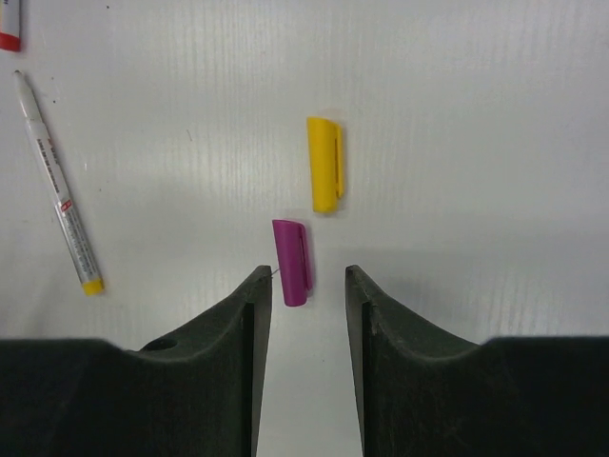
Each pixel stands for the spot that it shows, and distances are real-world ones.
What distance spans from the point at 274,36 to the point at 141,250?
0.13 metres

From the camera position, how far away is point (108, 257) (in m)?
0.21

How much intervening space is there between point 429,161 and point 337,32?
0.224ft

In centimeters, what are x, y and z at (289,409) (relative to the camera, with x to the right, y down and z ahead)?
(-1.1, 9.3, 19.5)

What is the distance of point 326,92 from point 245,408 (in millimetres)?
132

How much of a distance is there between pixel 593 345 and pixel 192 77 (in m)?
0.19

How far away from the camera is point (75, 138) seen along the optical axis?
203 mm

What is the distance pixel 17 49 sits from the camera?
20.3 centimetres

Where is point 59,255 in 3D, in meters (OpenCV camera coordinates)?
(-0.149, 0.013, 0.219)

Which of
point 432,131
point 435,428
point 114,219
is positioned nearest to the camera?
point 435,428

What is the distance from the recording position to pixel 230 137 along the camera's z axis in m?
0.18

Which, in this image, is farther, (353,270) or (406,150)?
(406,150)

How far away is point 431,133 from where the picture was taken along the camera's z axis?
0.16 meters

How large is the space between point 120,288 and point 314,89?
15.2cm

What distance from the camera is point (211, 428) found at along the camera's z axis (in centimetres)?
6.6

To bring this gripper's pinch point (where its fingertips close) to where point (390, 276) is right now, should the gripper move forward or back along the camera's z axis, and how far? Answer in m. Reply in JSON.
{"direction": "forward", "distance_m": 0.021}

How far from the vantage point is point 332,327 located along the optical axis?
0.18m

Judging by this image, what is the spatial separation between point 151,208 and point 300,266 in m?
0.09

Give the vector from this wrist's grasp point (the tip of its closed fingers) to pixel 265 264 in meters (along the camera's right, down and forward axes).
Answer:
(-0.021, -0.001, 0.036)

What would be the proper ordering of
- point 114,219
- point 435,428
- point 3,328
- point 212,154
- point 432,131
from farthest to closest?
point 3,328, point 114,219, point 212,154, point 432,131, point 435,428

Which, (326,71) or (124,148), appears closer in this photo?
(326,71)

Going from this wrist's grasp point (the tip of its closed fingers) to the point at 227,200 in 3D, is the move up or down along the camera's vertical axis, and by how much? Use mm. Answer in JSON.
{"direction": "up", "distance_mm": 32}

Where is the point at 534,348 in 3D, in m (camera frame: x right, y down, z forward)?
(0.021, 0.011, 0.034)

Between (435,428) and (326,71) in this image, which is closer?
(435,428)

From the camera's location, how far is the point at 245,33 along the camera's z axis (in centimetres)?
17.0

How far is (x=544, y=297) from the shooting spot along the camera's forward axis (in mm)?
155

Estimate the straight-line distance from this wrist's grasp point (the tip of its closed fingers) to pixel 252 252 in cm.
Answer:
4.7
